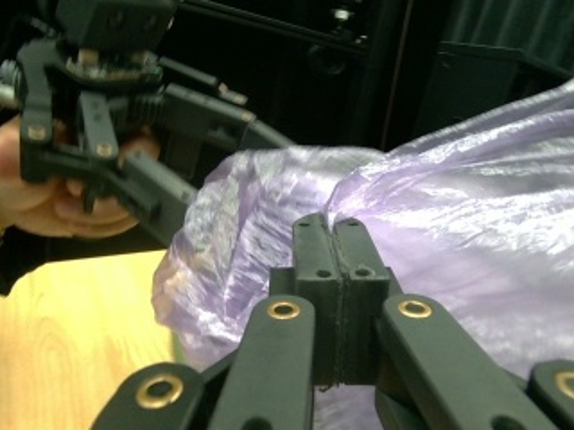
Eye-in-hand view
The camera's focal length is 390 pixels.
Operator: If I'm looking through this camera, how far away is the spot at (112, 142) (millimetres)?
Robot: 152mm
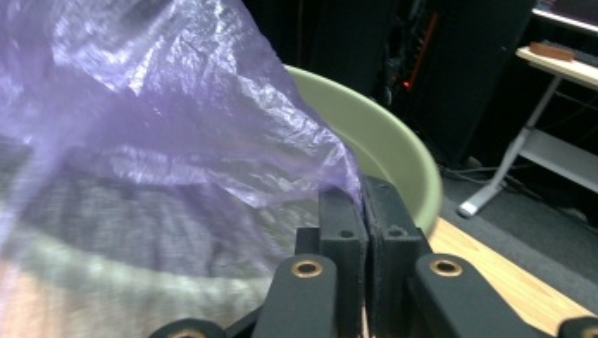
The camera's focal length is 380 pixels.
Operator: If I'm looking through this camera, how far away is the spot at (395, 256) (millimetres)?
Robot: 78mm
